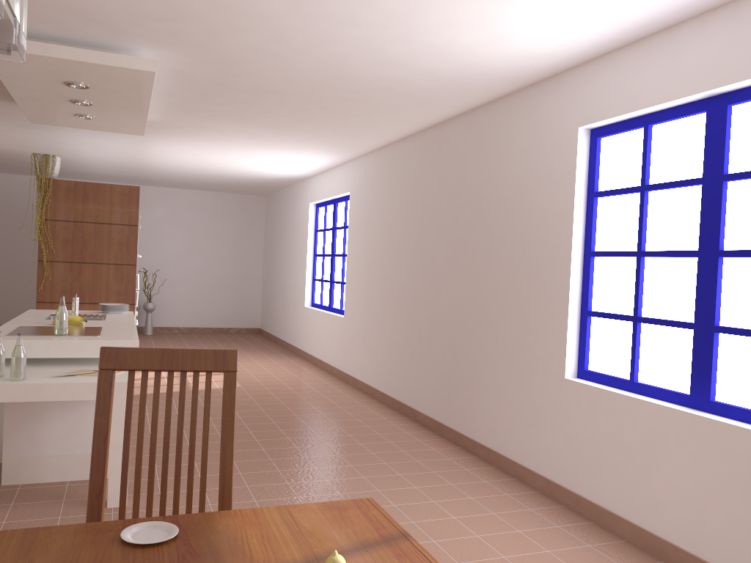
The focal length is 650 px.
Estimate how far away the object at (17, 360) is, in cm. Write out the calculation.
Edge pixels: (19, 333), (17, 380)
Physical span ≈ 23.5 cm
Span in pixels = √((19 - 17)² + (380 - 333)²) = 47 px
Depth = focal length · physical span / span in pixels = 650 · 23.5 / 47 = 325.0 cm
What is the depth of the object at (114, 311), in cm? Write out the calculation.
Edge pixels: (100, 311), (129, 311)
Physical span ≈ 24.8 cm
Span in pixels = 129 - 100 = 29 px
Depth = focal length · physical span / span in pixels = 650 · 24.8 / 29 = 555.9 cm
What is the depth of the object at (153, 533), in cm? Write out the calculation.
Edge pixels: (120, 535), (178, 530)
Physical span ≈ 11.5 cm
Span in pixels = √((178 - 120)² + (535 - 530)²) = 58 px
Depth = focal length · physical span / span in pixels = 650 · 11.5 / 58 = 128.9 cm
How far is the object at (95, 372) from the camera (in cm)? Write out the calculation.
Edge pixels: (61, 374), (123, 372)
Physical span ≈ 33.3 cm
Span in pixels = √((123 - 61)² + (374 - 372)²) = 62 px
Depth = focal length · physical span / span in pixels = 650 · 33.3 / 62 = 349.1 cm
